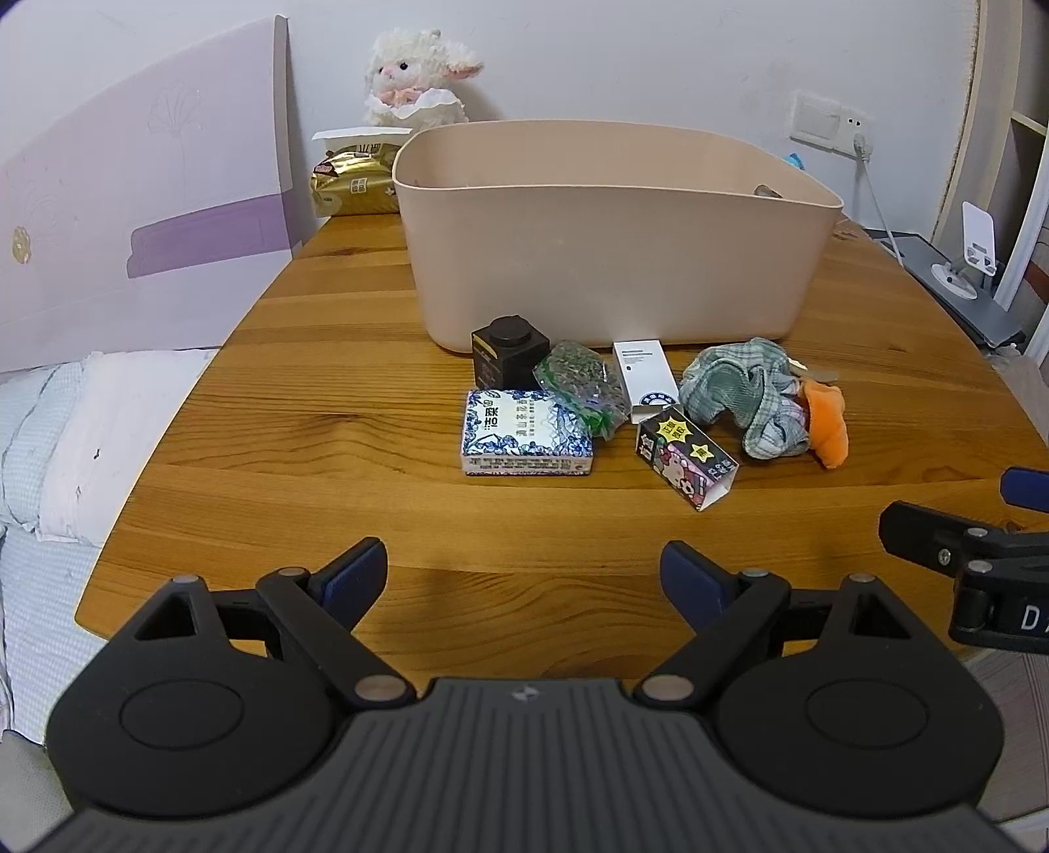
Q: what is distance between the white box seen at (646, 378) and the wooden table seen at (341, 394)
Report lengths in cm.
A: 19.0
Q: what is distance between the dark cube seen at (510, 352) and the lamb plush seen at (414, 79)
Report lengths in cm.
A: 48.4
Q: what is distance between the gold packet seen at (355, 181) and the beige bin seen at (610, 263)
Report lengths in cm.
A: 38.6
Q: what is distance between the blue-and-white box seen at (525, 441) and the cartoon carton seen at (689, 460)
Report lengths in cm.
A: 8.1
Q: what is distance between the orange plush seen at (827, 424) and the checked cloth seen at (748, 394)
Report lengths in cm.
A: 5.6
